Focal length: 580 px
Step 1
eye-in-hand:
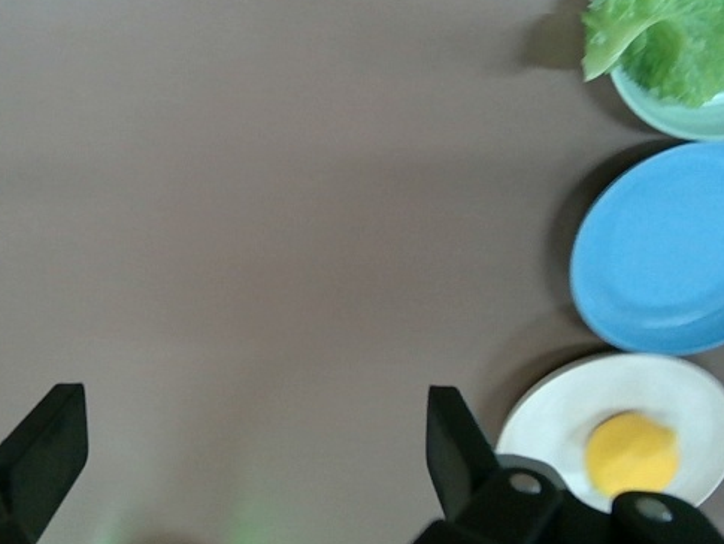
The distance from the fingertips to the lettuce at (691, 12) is 44.5 cm.
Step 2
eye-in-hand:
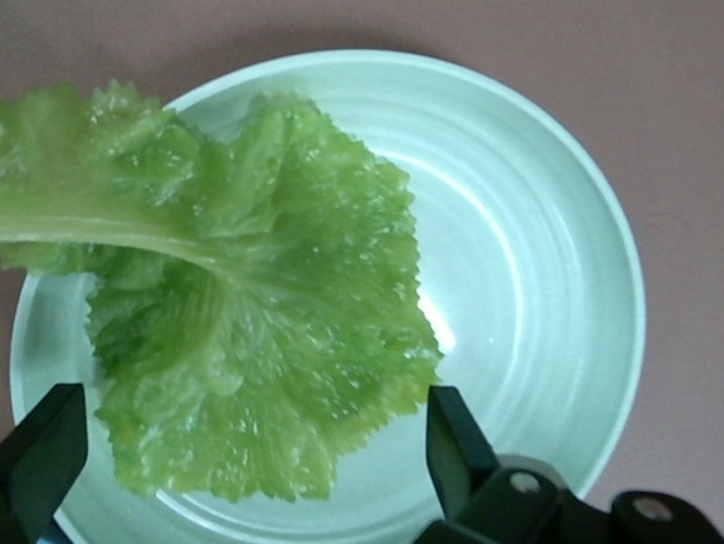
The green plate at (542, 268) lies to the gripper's right.
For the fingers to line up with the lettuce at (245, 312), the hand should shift 0.3 cm to the left.
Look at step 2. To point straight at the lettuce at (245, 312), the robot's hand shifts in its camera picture up.
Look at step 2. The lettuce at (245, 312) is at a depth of 16.4 cm.
